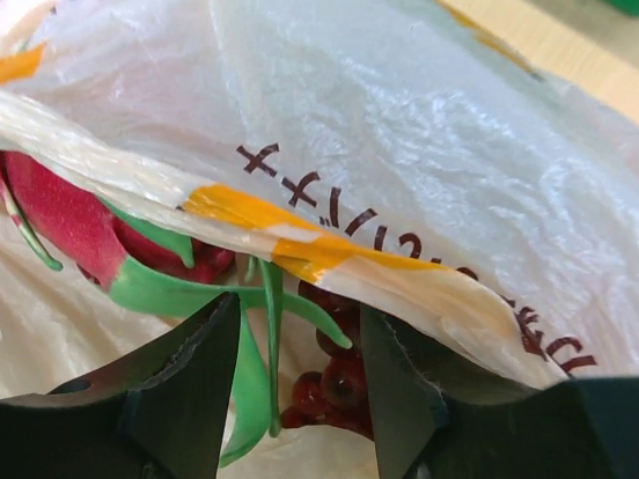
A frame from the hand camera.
Please compute the straight-line distance between the point at <486, 243> and the dragon fruit at pixel <59, 211>. Answer in cm.
Answer: 12.6 cm
Give an estimate of the distance between the point at <516, 242> and the point at <82, 380>. Answer in cm.
Answer: 10.3 cm
How much deeper does the point at <487, 264> sit in the image than the point at <82, 380>? Answer in cm.
Answer: 3.8 cm
The dragon fruit at pixel <59, 211> or the point at <123, 441>, which one's closer?
Answer: The point at <123, 441>
Estimate the camera's range to the point at <292, 125>. Answer in cm.
Answer: 12.2 cm
does the camera sit more than 6 cm from the point at <516, 242>
Yes or no?
Answer: Yes
